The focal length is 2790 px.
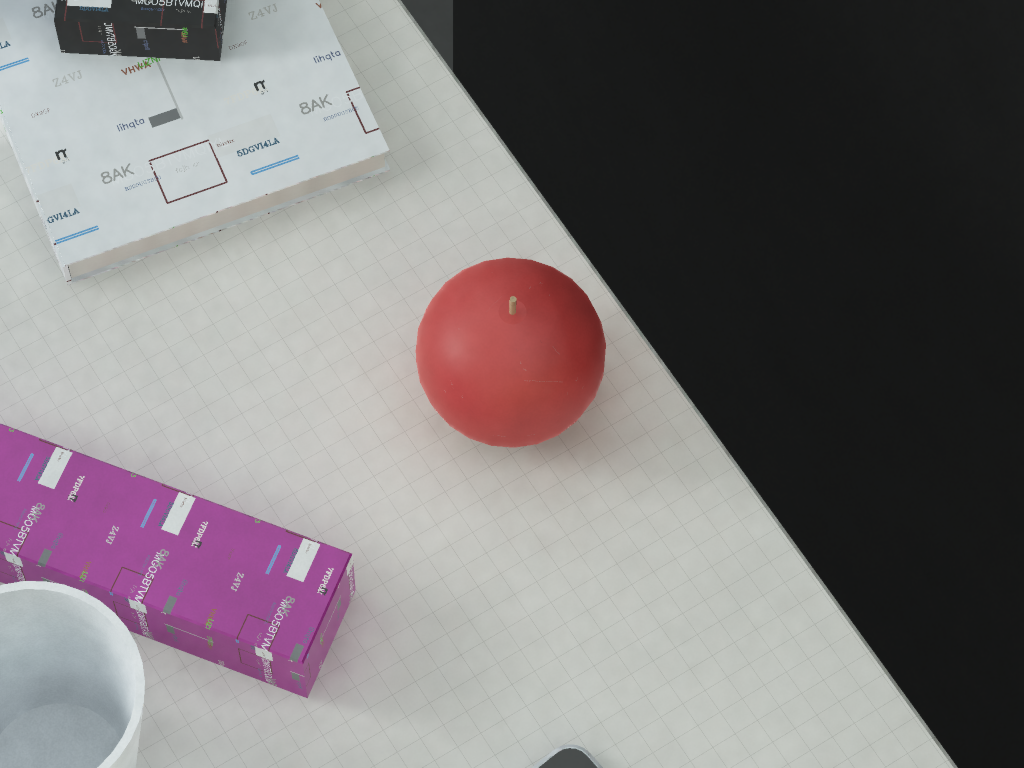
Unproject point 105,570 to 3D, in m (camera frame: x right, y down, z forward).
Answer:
(-0.149, 0.069, 1.027)

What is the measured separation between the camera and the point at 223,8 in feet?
3.775

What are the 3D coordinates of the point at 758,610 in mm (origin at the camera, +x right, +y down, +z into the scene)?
(94, 86, 1066)

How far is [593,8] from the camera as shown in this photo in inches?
65.74

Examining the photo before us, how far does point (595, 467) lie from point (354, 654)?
0.121 meters

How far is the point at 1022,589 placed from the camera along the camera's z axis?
1526 millimetres

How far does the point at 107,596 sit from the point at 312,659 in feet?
0.260

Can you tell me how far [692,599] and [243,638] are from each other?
0.175 meters

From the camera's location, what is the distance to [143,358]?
3.634ft

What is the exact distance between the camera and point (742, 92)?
1.530 metres

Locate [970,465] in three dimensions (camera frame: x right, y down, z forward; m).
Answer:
(0.247, 0.044, 1.505)

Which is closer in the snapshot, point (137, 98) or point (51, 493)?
point (51, 493)

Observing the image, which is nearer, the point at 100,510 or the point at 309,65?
the point at 100,510

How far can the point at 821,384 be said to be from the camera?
1643mm

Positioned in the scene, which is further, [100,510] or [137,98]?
[137,98]

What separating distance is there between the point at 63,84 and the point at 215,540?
22.4 centimetres

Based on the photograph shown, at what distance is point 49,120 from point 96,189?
38mm

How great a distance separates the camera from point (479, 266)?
41.92 inches

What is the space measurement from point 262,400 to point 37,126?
5.89 inches

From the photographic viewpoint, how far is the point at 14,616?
983mm

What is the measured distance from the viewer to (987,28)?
1.243m
